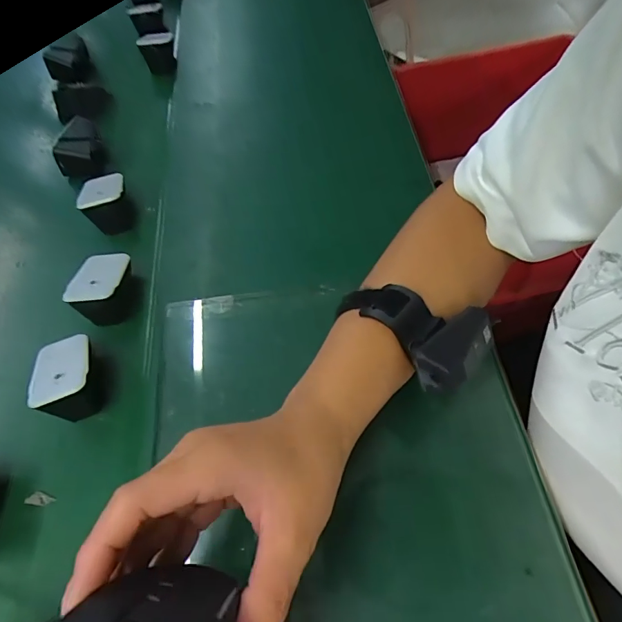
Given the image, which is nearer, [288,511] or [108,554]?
[108,554]

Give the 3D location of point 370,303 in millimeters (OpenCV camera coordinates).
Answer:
(42, -6, 301)

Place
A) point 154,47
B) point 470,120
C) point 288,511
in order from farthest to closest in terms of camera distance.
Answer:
point 470,120 → point 154,47 → point 288,511

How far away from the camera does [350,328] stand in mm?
303

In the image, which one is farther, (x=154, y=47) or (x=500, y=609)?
(x=154, y=47)

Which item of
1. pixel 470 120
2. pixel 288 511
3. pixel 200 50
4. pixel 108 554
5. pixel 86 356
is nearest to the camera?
pixel 108 554

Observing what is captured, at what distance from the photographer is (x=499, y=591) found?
27.6 cm

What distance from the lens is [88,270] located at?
392 mm

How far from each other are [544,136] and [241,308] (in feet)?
0.864

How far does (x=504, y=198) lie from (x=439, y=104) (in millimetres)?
680

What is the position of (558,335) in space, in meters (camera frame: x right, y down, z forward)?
(0.175, 0.017, 0.303)

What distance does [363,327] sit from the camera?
298 mm

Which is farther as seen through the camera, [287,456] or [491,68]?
[491,68]

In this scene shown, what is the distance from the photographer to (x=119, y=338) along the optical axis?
1.318ft

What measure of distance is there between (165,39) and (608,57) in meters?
0.554

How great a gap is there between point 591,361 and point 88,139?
1.809 ft

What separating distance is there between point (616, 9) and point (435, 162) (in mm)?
814

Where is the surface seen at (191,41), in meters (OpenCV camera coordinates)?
(-0.217, -0.490, 0.780)

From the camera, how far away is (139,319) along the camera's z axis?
40.4cm

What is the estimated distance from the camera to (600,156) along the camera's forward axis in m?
0.238

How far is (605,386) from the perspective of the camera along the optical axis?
30.8 cm

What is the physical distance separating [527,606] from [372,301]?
21.6 centimetres

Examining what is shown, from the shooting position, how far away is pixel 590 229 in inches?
10.73
